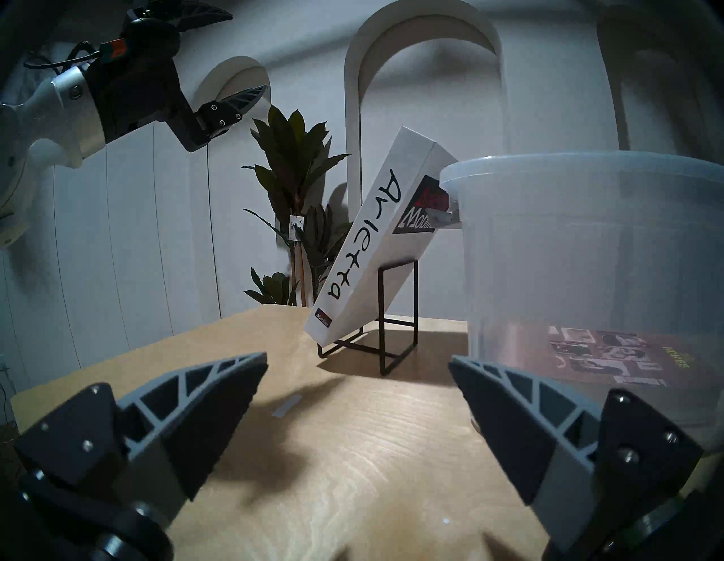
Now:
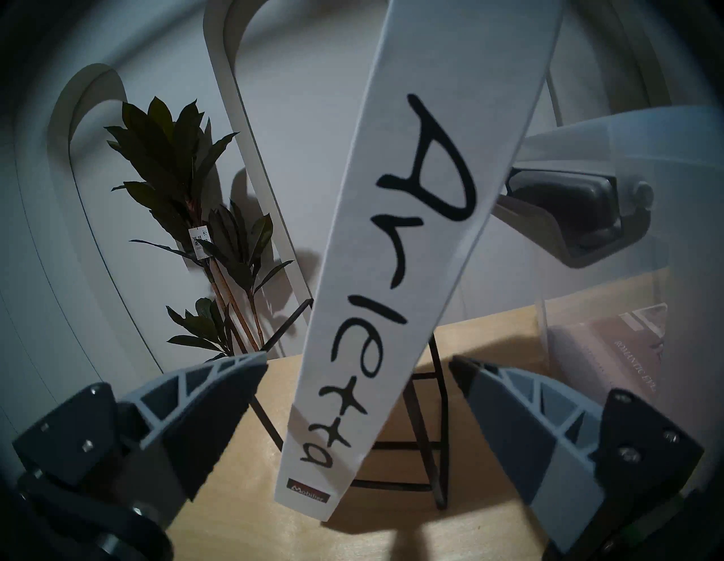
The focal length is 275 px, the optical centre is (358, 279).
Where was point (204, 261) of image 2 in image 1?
[292, 243]
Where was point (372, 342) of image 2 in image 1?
[368, 239]
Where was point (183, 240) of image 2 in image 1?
[282, 222]
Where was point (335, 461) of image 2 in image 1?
[341, 296]
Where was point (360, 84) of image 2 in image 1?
[458, 139]
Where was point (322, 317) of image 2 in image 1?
[356, 228]
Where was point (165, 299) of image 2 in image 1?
[252, 262]
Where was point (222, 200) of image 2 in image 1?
[321, 201]
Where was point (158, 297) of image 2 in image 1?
[246, 258]
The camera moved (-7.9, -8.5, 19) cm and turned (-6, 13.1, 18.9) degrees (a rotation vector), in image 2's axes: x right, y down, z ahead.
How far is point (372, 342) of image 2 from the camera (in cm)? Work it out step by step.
Match in image 1: (368, 239)
Lens distortion: small
With the camera's turn undone = (368, 239) rotated by (6, -13.1, -18.9) degrees = (286, 218)
Disparity in y = 218 - 342 = -124 px
Pixels from centre = 218 - 279 = -61 px
Depth = (focal length * move down - pixels from centre * move ahead) / disparity = (275 * (-8.5) - (-61) * 19) / (-124) = (-2337.5 - (-1159)) / (-124) = -1178.5 / (-124) = 9.5 cm
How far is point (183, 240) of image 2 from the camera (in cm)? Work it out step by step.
Match in image 1: (282, 222)
Lens distortion: too large to triangulate
Depth by eye ~ 107.3 cm
